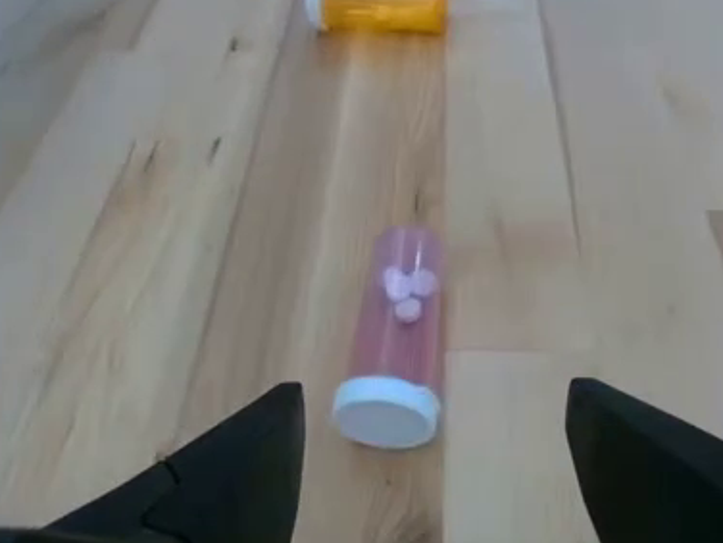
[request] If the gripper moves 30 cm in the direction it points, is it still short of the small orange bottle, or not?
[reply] Nope
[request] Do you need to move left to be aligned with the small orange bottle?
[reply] Yep
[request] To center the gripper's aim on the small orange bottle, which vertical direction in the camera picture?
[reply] Head up to aim at the small orange bottle.
